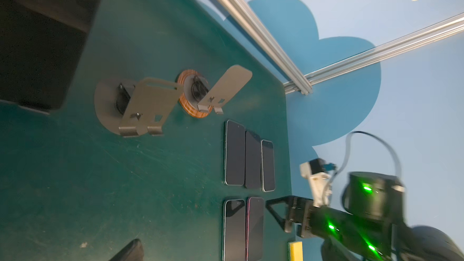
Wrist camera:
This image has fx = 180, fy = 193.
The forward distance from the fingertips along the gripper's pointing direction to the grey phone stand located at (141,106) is 14.3 cm.
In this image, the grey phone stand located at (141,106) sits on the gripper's left.
